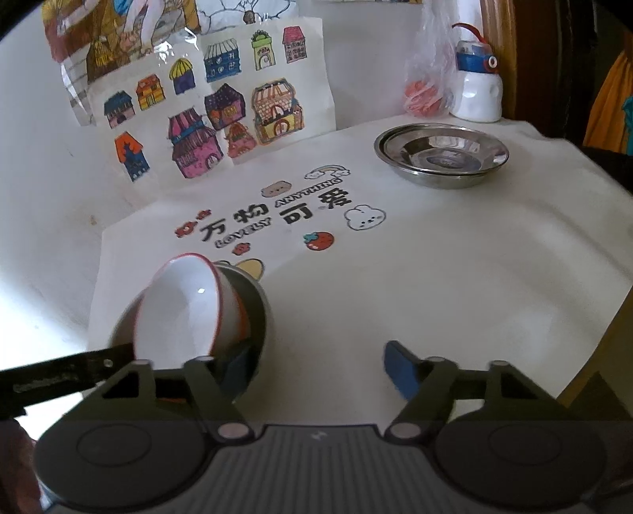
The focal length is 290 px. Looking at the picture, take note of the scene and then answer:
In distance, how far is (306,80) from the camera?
0.406 m

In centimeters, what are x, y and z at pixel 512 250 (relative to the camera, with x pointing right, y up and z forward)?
(17.4, 2.1, 22.4)

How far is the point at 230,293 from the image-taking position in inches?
5.86

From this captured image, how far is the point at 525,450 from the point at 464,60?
561 millimetres

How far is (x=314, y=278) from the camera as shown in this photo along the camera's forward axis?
0.809ft

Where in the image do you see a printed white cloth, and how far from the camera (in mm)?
[455,257], 233 mm

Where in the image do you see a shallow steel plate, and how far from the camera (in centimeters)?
(441,154), 34.2 centimeters

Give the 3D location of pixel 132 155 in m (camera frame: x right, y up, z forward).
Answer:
(-0.291, 0.185, 0.360)

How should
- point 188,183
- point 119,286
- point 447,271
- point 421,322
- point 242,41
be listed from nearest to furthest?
point 421,322 → point 447,271 → point 119,286 → point 242,41 → point 188,183

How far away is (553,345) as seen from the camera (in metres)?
0.157

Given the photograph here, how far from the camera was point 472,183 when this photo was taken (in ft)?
0.946

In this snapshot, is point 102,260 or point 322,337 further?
point 102,260

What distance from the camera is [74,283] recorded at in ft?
1.394

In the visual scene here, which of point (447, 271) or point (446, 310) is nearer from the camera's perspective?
point (446, 310)

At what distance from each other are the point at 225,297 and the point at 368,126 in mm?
451

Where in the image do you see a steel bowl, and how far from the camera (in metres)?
(255,312), 0.165 metres

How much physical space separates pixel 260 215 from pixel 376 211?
130 mm

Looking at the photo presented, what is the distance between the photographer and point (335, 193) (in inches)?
13.08

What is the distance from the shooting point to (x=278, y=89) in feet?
1.308
